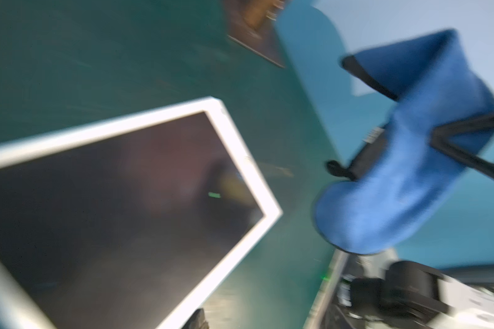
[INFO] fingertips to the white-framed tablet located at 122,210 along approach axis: 10.1 cm
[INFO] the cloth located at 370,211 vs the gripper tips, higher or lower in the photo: Higher
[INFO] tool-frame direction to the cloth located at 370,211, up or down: Down
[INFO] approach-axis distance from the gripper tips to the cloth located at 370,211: 11.6 cm
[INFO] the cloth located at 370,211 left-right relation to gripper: Right
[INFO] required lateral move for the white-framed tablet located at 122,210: Left
